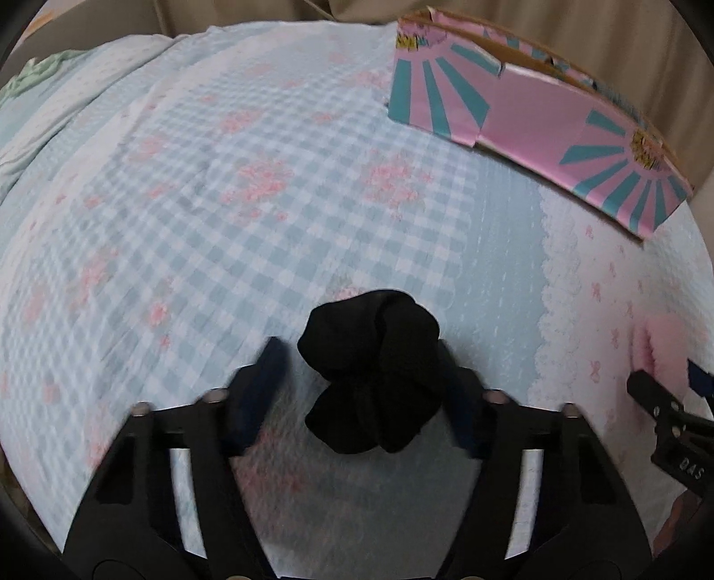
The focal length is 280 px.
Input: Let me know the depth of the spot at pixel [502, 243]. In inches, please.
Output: Maybe 6 in.
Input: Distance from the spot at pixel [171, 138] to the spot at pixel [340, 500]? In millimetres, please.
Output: Looks like 305 mm.
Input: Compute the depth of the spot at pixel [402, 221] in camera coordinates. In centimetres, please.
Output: Its depth is about 16 cm.
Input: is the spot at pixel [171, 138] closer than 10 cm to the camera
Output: no
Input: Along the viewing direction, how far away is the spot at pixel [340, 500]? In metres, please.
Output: The depth is 0.08 m.
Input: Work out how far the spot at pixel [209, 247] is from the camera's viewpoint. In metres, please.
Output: Depth: 0.14 m.
